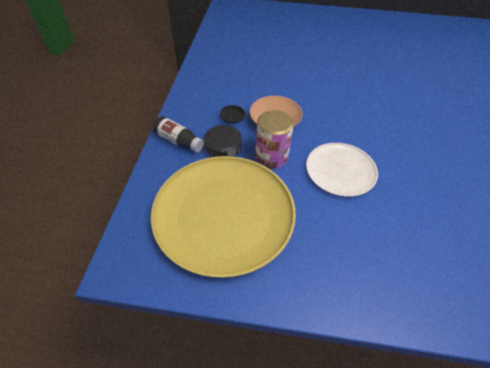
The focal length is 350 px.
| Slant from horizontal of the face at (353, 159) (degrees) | 1 |
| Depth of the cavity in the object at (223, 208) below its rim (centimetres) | 2.3 |
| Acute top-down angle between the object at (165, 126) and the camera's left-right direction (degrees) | 35 |
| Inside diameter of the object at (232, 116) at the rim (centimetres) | 5.8 |
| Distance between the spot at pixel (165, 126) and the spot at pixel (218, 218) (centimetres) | 25.5 |
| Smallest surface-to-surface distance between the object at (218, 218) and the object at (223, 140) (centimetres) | 1.0 |
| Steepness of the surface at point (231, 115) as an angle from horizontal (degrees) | 1 |
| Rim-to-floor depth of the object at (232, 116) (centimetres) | 1.1 |
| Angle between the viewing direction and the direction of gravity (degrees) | 38 |
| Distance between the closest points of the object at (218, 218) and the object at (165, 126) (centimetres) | 3.5 |
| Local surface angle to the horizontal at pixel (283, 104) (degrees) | 41 |
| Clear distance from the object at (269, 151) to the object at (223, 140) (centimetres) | 3.5 |
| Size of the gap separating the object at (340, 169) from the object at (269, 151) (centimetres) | 4.2 |
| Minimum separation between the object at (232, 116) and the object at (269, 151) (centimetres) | 9.6 |
